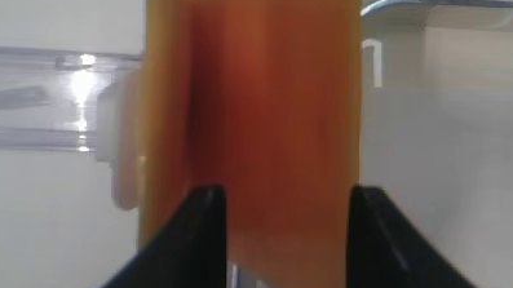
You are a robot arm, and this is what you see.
how far to the cheese located at x=281, y=120 from the fingertips
Reply in plain English.
The separation between the fingertips and the cheese located at x=281, y=120 measures 4 cm.
